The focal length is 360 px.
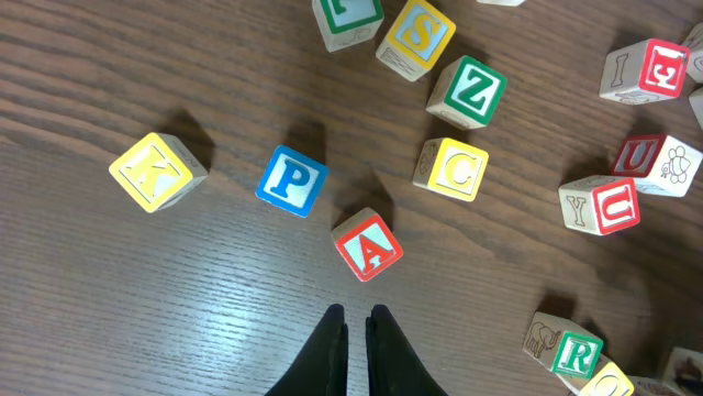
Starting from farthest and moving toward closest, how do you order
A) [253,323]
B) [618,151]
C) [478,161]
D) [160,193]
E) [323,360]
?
[618,151]
[253,323]
[478,161]
[160,193]
[323,360]

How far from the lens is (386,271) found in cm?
23.4

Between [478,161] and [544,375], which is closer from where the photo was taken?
[478,161]

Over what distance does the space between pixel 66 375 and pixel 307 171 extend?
19.2 cm

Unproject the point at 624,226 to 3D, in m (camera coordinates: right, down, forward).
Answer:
(0.169, 0.017, 0.221)

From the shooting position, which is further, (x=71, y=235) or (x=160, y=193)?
(x=71, y=235)

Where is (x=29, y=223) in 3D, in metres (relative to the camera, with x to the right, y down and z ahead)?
(-0.185, 0.014, 0.201)

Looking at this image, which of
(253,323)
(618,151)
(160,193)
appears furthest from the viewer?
(618,151)

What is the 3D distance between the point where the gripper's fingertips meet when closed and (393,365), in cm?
3.4

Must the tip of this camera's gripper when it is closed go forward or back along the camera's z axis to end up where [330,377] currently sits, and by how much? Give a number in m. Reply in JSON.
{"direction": "back", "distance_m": 0.035}

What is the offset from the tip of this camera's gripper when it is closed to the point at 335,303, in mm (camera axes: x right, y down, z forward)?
(-11, 34, 136)

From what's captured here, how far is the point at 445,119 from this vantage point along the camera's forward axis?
0.727ft

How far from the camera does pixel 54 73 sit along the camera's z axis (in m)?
0.195

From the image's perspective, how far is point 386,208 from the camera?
0.752ft

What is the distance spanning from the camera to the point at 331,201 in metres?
0.224

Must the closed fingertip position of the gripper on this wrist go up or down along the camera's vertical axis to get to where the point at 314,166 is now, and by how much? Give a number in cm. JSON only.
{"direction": "up", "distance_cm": 5.1}

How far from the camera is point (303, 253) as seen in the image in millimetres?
225

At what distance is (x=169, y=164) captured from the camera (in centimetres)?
18.0

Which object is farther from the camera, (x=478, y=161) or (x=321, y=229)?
(x=321, y=229)

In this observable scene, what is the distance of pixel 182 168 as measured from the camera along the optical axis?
18.1 centimetres

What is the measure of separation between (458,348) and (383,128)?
0.159 meters

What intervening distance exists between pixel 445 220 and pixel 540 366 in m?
0.134

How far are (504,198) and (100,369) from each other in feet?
0.909

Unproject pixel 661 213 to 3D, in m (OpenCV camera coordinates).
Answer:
(0.226, 0.011, 0.259)

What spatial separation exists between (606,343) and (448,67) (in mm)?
234

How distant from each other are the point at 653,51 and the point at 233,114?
253 millimetres

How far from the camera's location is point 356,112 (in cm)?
22.1
